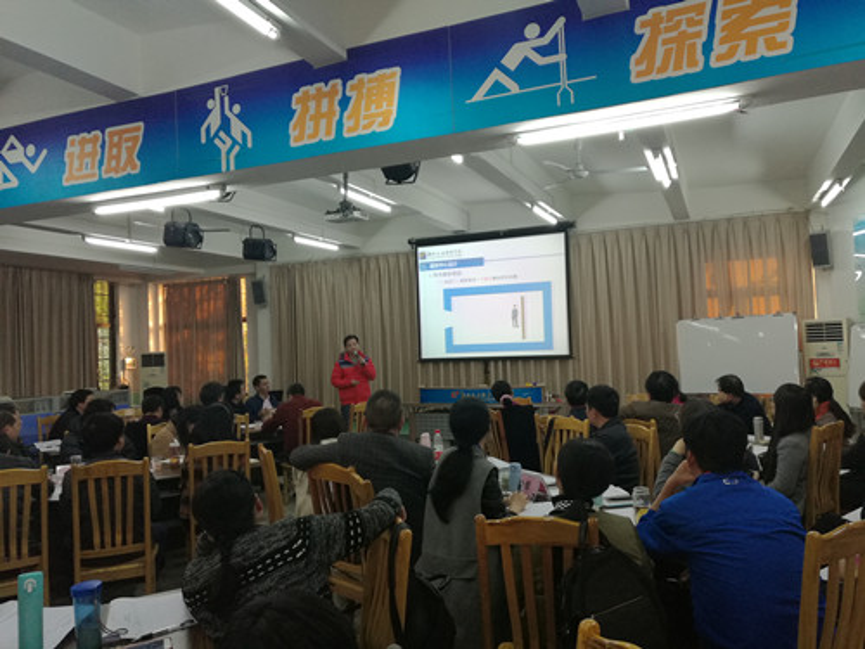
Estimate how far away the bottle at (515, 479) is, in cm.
370.0
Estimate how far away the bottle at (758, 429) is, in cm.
532.3
